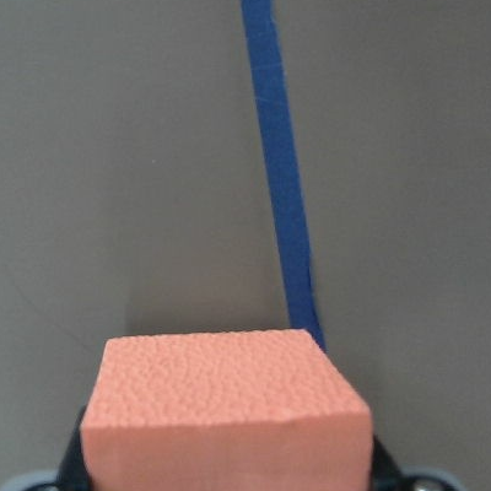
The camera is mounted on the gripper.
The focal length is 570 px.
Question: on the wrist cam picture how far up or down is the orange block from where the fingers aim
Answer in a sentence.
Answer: Relative to where the jaws point in the wrist view, the orange block is 2.0 centimetres up.

